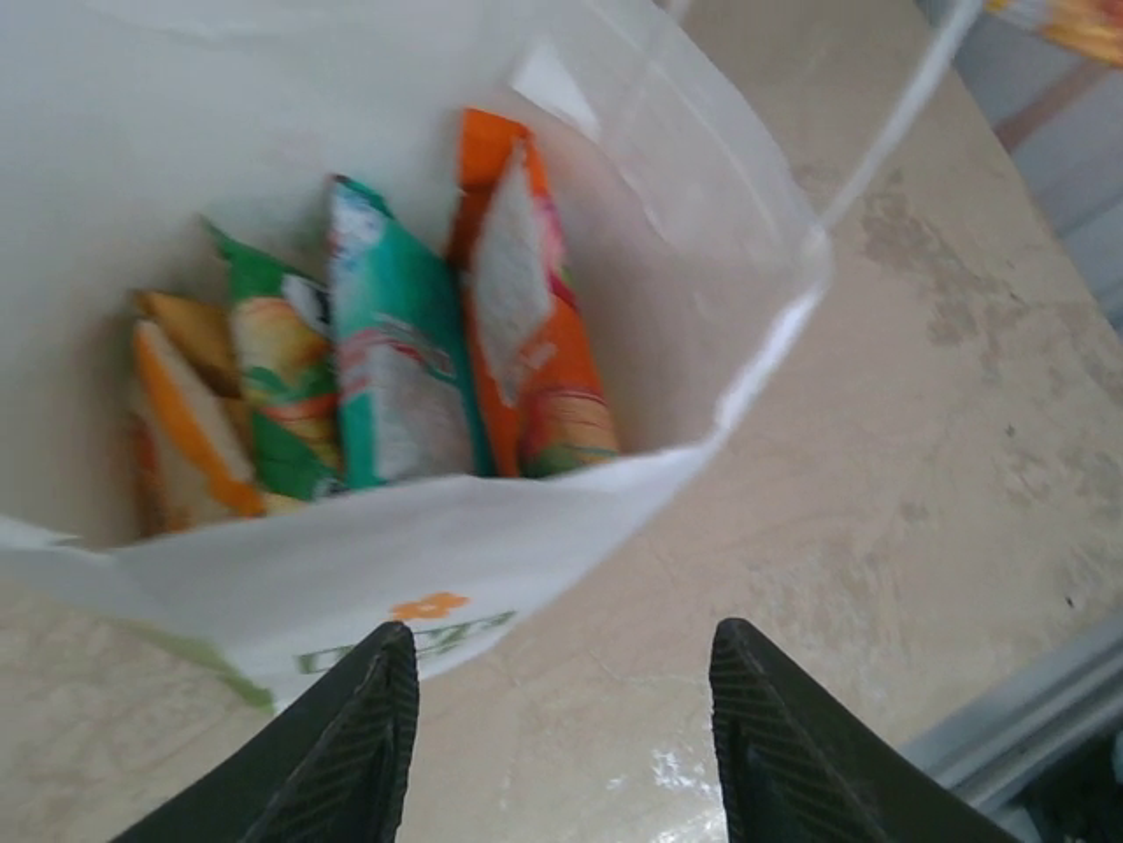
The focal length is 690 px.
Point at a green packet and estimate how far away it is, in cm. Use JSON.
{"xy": [278, 308], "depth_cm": 26.0}
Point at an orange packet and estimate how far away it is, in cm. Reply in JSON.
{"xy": [544, 408], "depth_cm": 23.4}
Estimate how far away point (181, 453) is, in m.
0.247
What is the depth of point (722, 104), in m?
0.189
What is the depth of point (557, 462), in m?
0.233
